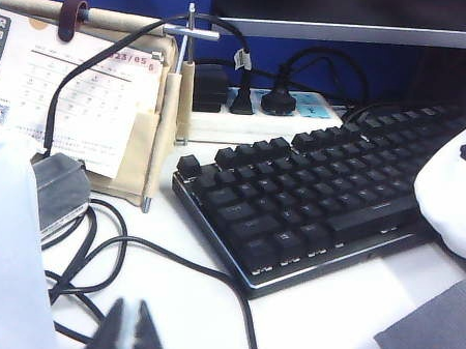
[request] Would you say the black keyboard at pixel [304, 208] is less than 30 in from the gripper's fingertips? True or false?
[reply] true
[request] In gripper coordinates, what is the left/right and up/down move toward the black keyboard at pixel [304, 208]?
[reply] right by 4.2 in / down by 6.4 in
